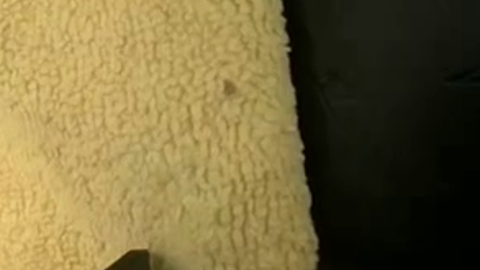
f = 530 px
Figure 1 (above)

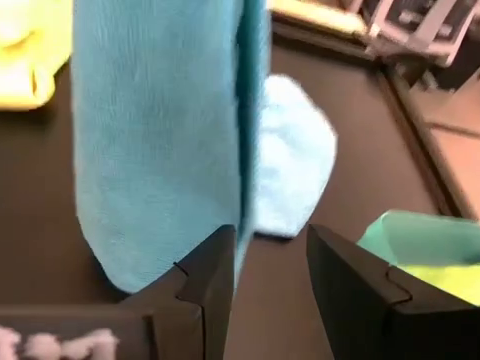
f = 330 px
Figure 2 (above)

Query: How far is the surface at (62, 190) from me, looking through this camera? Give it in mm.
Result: It's 264 millimetres away.
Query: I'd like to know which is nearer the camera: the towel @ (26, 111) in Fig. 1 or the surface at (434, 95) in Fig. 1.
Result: The surface at (434, 95) in Fig. 1 is in front.
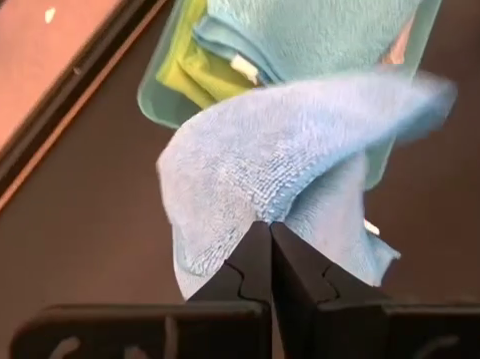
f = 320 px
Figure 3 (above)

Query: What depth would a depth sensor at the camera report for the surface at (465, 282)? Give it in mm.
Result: Close to 267 millimetres.
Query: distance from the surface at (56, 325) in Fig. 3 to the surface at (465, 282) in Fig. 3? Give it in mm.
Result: Around 319 millimetres.
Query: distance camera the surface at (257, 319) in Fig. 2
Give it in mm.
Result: 253 millimetres from the camera.
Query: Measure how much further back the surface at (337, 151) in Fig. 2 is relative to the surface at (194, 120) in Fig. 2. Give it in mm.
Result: It's 285 millimetres deeper.
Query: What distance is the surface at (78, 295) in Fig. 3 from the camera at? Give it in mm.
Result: Estimated at 296 millimetres.
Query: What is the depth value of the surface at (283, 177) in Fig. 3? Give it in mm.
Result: It's about 153 millimetres away.
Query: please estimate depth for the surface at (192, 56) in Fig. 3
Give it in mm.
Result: Looks like 253 millimetres.
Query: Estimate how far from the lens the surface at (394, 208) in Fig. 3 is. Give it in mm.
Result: Its depth is about 280 millimetres.
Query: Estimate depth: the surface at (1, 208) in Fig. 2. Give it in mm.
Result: Its depth is about 241 millimetres.
